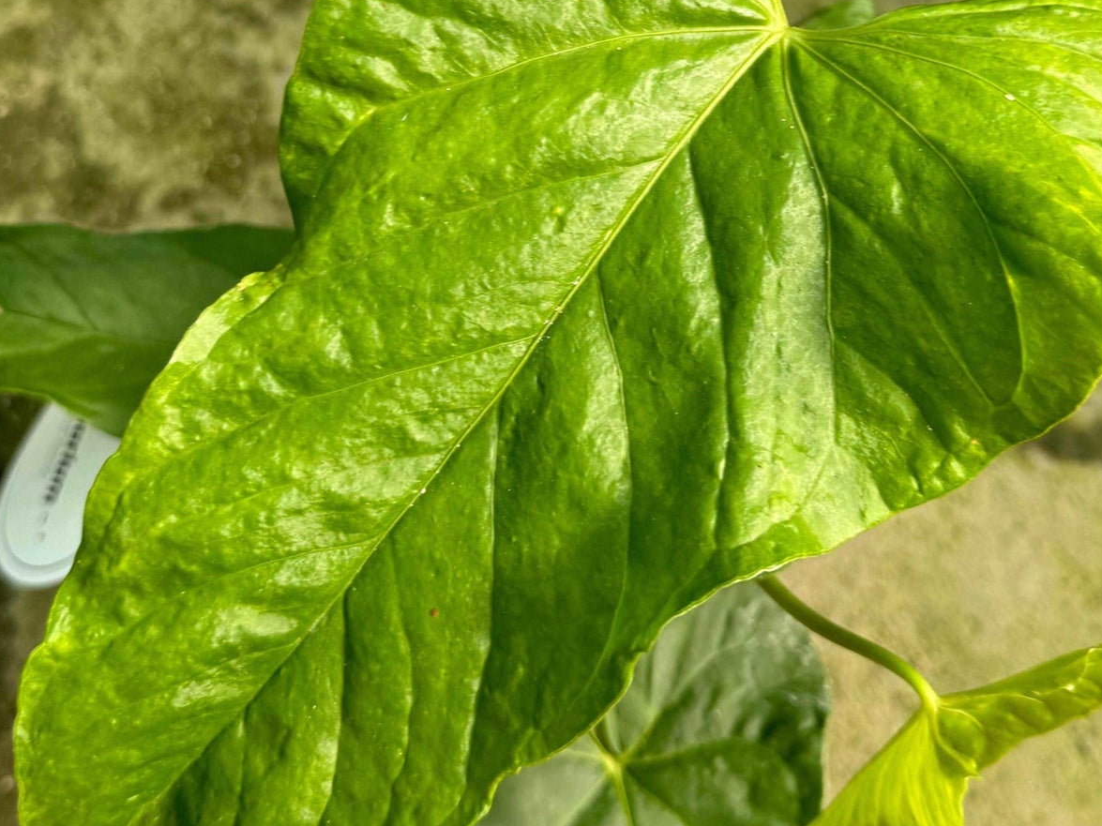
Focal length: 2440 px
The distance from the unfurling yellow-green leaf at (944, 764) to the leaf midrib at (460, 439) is 11.4 cm.
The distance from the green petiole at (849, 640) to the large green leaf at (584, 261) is 12.3 cm.
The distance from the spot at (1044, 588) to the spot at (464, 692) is 38.6 cm.
